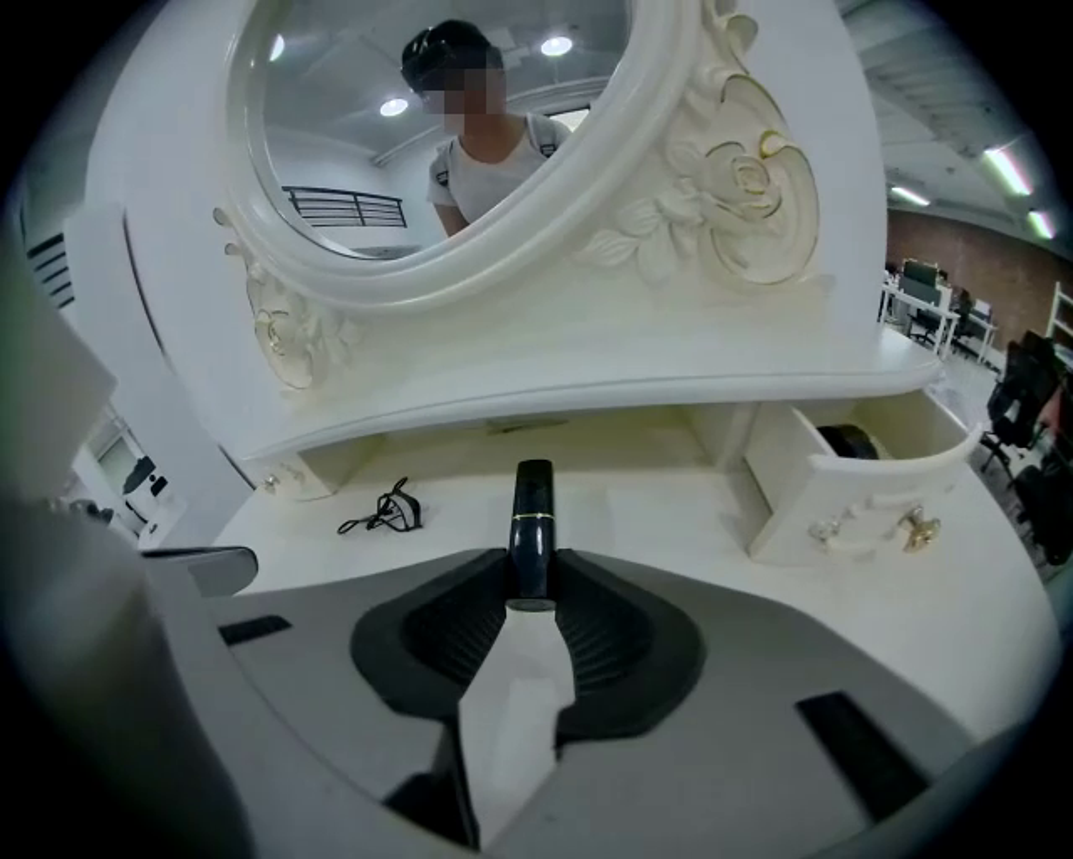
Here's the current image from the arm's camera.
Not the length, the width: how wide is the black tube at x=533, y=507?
around 2.1 cm
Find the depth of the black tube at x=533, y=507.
around 12.2 cm
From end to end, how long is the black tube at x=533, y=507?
around 6.9 cm
